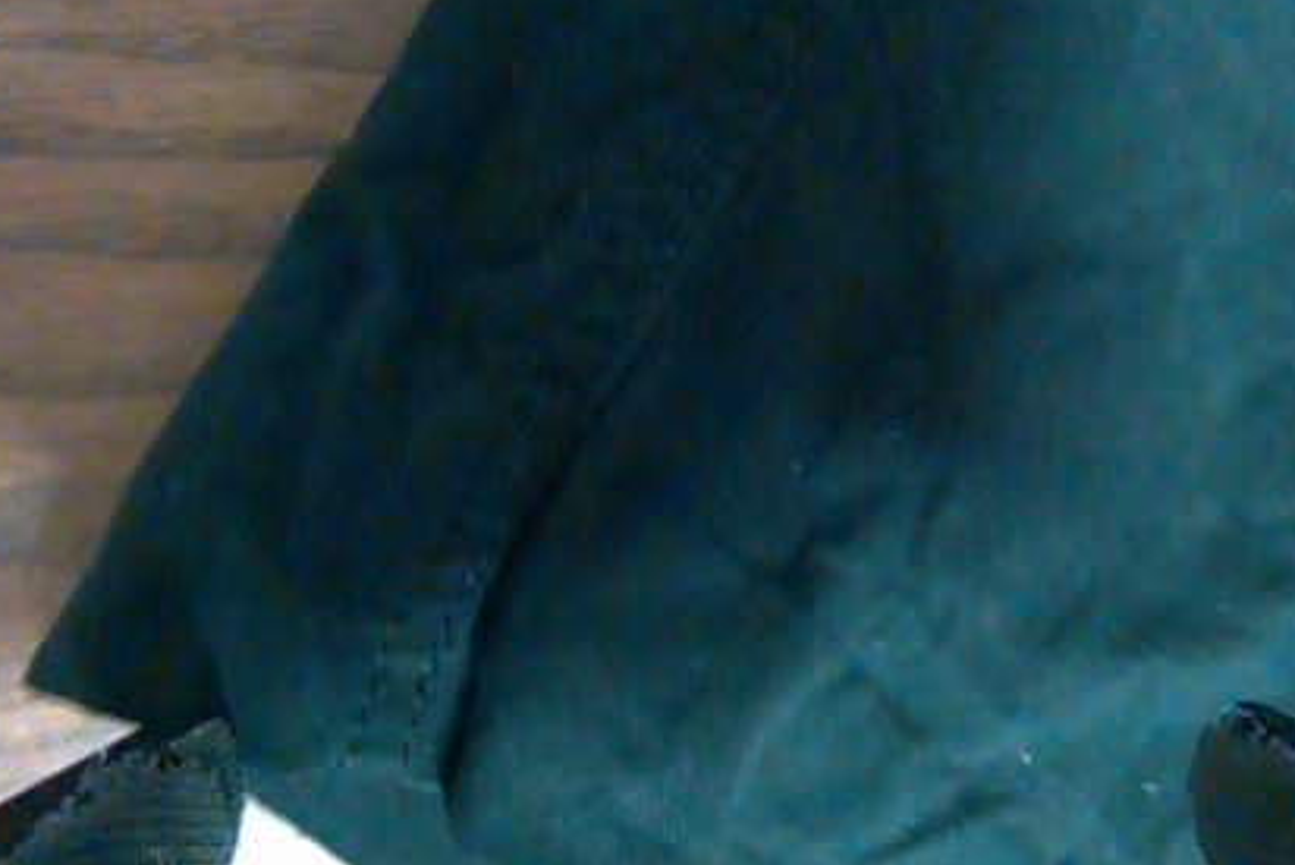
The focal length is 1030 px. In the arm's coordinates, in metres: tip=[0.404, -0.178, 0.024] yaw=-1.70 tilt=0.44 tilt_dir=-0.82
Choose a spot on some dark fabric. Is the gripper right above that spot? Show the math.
Dark fabric: pixel (969, 341)
Going straight down, the gripper lands at: (647, 658)
Offset right in the picture ≈ 0.041 m
Offset up in the picture ≈ 0.038 m
Picture right, in the arm's axes = (cos(yaw), sin(yaw)) = (cos(-1.70), sin(-1.70)) = (-0.129, -0.992)
Picture up, in the arm's axes = (-sin(yaw), cos(yaw)) = (0.992, -0.129)
Move = offset right × picture right + offset up × picture up = 0.041 × (-0.129, -0.992) + 0.038 × (0.992, -0.129) = (0.032, -0.046) m
New position = tip + move = (0.404, -0.178) + (0.032, -0.046) = (0.436, -0.224) m
Length of the move = √(0.032² + (-0.046)²) = 0.056 m
Lined up (within 0.02 m)? 0.056 ≥ 0.02, so no
